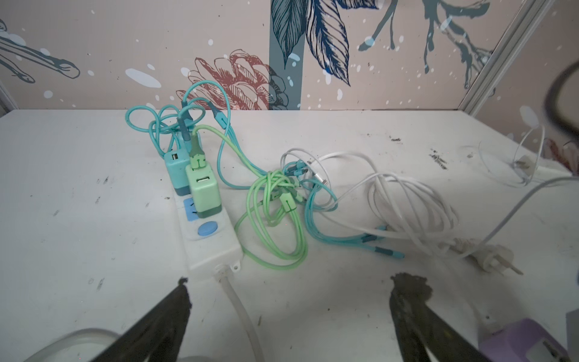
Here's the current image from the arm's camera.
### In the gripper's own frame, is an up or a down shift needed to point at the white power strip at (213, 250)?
down

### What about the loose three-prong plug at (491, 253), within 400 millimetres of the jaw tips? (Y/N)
Y

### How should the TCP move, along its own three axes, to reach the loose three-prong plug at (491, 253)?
253 millimetres right, 104 millimetres down, 119 millimetres forward

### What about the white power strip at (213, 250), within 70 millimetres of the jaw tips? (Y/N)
N

